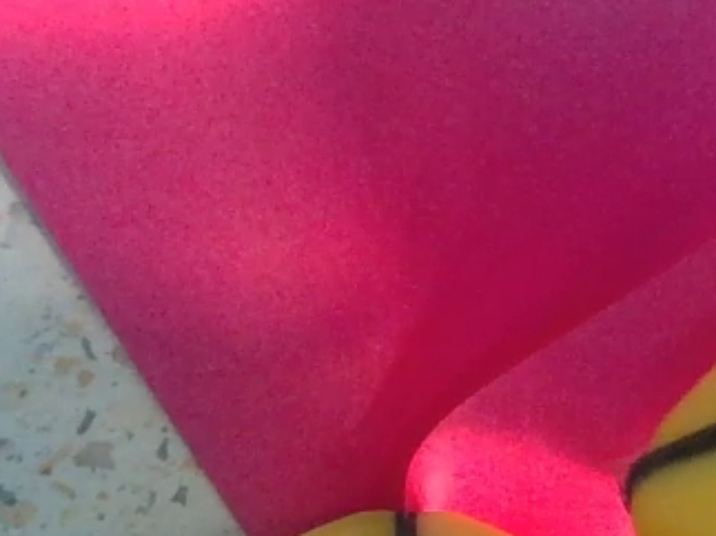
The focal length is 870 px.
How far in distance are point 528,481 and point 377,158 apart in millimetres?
41

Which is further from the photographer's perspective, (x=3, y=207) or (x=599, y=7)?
(x=599, y=7)

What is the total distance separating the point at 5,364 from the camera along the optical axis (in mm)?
80

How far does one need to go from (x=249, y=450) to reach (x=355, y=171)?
0.030 metres

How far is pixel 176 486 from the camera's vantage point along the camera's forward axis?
0.087 m

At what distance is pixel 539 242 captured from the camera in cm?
9.9

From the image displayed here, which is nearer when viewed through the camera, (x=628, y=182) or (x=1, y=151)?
(x=1, y=151)

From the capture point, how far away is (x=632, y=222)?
0.104 meters

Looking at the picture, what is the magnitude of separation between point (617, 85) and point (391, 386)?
45 millimetres

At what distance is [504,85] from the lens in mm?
96

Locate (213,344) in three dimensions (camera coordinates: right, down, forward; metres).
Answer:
(-0.014, 0.007, 0.086)

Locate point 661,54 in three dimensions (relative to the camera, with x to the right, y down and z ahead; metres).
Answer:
(0.037, -0.026, 0.103)

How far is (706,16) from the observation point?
10.5cm

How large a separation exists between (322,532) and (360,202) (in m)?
0.033

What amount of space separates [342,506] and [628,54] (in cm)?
6.2

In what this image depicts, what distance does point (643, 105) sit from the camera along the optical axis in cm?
10.3

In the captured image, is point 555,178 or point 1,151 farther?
point 555,178

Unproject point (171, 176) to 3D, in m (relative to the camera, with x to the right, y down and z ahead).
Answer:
(-0.018, -0.009, 0.083)

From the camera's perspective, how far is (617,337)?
0.103 m

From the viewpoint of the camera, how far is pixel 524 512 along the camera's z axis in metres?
0.099

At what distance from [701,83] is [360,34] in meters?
0.046
